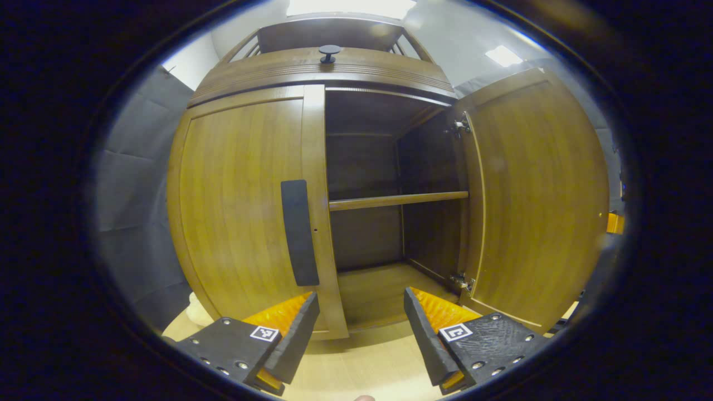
### Give me the depth of the surface at (276, 155). (in millimeters)
58

### How far back from the lens is the surface at (353, 98) (millimeters)?
78

### So how far is the surface at (276, 155) from the surface at (467, 151) (millimeters)?
93

### What's the as-the-crow-flies distance from the surface at (353, 98) to the surface at (312, 166) (millimeters)?
52

### How far from the camera would you say the surface at (372, 82) is (millimeters)?
66

